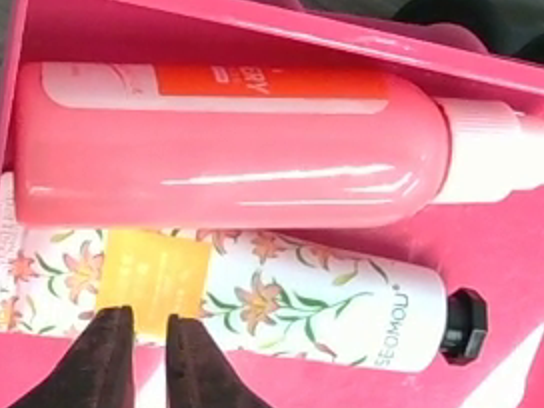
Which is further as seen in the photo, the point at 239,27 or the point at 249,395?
the point at 239,27

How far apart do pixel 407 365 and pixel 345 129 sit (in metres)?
0.062

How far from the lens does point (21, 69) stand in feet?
0.519

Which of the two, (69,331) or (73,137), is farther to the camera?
(69,331)

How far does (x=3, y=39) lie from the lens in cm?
25.1

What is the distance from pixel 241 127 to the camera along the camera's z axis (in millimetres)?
165

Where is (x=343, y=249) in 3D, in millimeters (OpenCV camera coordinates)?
(16, 11, 205)

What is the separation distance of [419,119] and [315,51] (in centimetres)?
2.5

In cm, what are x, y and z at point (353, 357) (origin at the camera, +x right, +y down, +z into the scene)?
(1.7, 3.4, 19.7)

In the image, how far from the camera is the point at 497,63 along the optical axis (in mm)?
175

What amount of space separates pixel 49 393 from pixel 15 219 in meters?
0.079

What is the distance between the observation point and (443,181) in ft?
0.602

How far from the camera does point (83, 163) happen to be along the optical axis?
0.514 feet

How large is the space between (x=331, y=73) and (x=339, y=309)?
0.053m

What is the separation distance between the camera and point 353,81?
0.174 m

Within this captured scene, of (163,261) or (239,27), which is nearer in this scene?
(239,27)

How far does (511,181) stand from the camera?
7.50 inches

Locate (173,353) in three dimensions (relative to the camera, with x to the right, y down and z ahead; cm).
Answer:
(-1.4, 2.1, 12.0)

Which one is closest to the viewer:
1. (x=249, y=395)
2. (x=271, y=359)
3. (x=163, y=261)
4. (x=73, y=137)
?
(x=249, y=395)

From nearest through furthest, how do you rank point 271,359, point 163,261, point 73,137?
point 73,137, point 163,261, point 271,359

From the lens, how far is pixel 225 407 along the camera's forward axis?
96 mm

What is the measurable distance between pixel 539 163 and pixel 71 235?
0.101m
